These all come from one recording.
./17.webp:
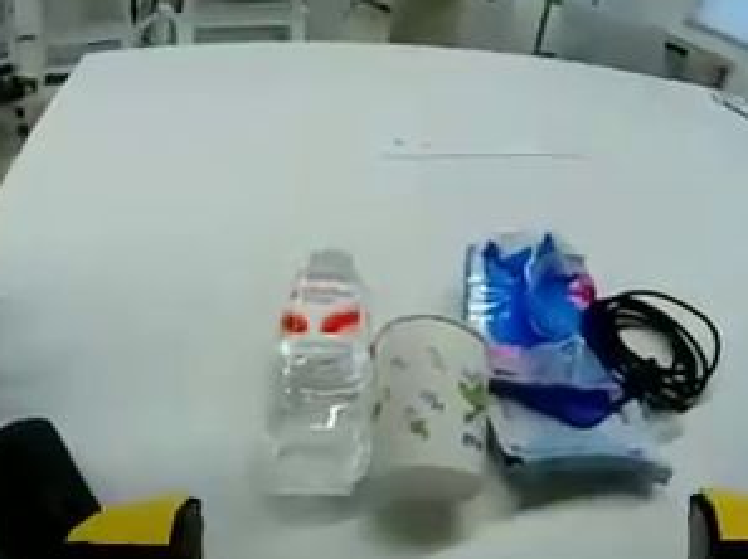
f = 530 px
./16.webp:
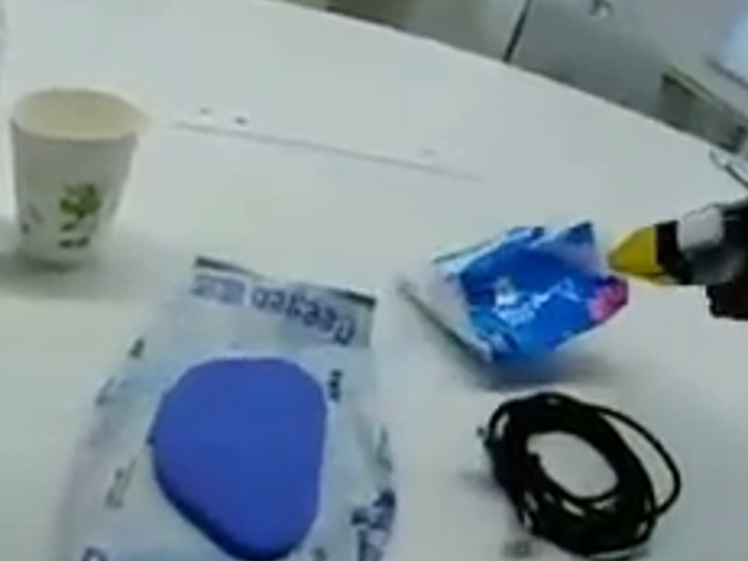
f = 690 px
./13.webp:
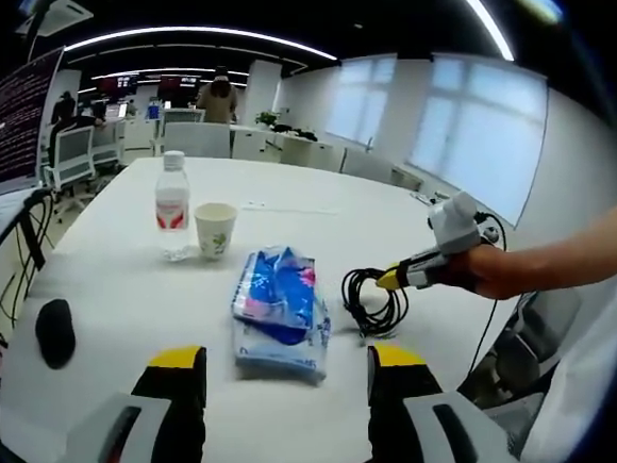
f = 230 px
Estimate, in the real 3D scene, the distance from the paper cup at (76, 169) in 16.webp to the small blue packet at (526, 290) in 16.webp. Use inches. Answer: 10.9 inches
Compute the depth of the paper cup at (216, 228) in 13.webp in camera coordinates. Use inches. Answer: 13.0 inches
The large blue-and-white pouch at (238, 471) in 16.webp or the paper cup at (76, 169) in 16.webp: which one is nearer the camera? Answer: The large blue-and-white pouch
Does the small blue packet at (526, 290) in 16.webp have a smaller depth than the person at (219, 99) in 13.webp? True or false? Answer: True
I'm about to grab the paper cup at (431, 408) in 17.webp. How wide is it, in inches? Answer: 2.1 inches
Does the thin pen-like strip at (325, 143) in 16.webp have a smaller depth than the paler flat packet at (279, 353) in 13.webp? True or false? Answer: False
